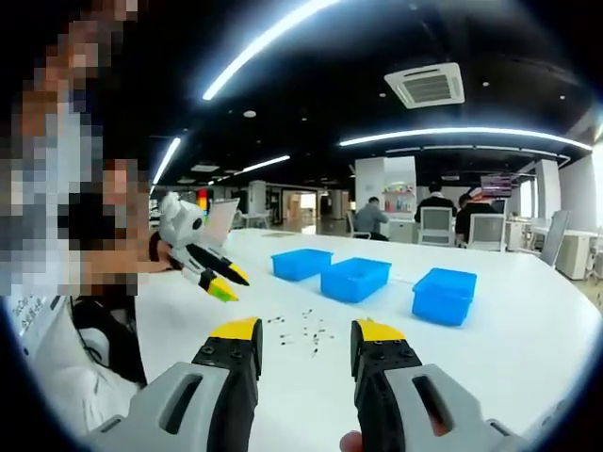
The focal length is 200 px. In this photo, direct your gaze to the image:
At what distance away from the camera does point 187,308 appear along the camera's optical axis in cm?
33.7

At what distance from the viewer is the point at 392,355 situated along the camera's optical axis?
0.209 feet

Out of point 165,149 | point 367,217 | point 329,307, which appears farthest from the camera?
point 165,149

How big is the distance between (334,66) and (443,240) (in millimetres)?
2601

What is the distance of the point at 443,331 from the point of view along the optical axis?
0.793 ft

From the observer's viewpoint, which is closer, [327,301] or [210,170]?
[327,301]

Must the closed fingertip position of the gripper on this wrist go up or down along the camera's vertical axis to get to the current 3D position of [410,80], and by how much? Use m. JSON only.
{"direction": "up", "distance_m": 1.779}

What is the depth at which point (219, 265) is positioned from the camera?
33.4 centimetres

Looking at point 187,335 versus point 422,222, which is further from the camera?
point 422,222

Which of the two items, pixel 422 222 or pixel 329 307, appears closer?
pixel 329 307

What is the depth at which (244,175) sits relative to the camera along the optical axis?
5170 mm

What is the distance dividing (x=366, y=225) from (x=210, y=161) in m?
4.411

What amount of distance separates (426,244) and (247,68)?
3.268 meters

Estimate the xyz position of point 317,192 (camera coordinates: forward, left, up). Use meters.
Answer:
(4.814, -0.272, 0.850)

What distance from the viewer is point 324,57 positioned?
1.662 m

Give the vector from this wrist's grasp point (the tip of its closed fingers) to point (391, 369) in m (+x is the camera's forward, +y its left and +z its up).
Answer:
(-0.073, -0.020, 0.003)

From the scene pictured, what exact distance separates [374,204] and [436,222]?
1.171 m

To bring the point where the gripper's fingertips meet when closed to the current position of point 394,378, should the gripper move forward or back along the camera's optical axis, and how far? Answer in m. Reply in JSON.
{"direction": "back", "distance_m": 0.080}

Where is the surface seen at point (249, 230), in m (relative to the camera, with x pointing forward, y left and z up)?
(1.729, 0.506, -0.026)

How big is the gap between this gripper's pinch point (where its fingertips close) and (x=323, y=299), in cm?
30.7

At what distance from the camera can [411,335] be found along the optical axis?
0.833 feet

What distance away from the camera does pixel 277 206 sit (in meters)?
5.029

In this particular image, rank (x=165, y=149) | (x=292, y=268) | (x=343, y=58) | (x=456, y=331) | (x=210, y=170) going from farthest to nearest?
(x=210, y=170), (x=165, y=149), (x=343, y=58), (x=292, y=268), (x=456, y=331)

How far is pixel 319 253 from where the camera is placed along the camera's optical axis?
677mm

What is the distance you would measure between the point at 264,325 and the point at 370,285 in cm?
24.6

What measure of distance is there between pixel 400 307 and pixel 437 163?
18.386 feet

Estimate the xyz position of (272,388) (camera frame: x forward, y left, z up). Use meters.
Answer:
(0.171, 0.038, -0.185)
